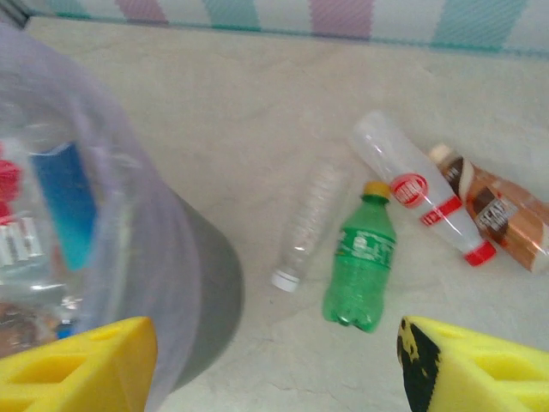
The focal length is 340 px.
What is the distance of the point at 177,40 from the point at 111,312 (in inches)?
21.02

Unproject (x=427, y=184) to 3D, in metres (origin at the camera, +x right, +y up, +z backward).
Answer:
(0.168, 0.025, -0.359)

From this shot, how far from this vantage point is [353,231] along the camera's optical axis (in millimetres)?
354

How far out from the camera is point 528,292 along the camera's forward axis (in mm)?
355

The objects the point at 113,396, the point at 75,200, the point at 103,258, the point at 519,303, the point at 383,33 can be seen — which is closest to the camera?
the point at 113,396

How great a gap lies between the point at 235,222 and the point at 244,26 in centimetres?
33.1

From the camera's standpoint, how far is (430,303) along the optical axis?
0.371 metres

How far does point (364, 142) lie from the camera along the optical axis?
39.3cm

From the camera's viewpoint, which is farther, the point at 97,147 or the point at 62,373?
the point at 97,147

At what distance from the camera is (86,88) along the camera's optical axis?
166mm

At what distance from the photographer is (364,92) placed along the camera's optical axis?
0.461 meters

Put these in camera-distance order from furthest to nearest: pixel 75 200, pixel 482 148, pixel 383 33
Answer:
pixel 383 33, pixel 482 148, pixel 75 200

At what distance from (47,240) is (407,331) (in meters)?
0.202

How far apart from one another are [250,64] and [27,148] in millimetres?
385

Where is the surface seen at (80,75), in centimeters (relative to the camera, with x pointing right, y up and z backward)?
(-9.6, 6.6, -16.8)

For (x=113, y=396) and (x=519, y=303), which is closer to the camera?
(x=113, y=396)

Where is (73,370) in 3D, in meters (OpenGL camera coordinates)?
(-0.041, -0.034, -0.070)

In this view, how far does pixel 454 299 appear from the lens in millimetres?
367

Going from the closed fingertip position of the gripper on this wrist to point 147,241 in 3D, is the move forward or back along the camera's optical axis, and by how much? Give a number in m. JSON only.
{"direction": "forward", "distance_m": 0.072}

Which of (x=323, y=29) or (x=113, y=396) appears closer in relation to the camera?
(x=113, y=396)

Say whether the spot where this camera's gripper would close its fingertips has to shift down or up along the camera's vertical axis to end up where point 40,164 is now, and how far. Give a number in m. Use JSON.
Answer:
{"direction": "up", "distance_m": 0.059}

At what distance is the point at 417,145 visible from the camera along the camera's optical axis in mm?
424

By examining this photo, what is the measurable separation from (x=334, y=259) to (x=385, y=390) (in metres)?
0.148

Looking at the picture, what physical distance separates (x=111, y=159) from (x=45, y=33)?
668 mm

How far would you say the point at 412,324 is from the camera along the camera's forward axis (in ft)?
0.274

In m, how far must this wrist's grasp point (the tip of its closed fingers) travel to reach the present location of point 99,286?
0.088

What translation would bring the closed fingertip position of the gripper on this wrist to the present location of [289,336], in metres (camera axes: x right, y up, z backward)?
(0.021, -0.114, -0.297)
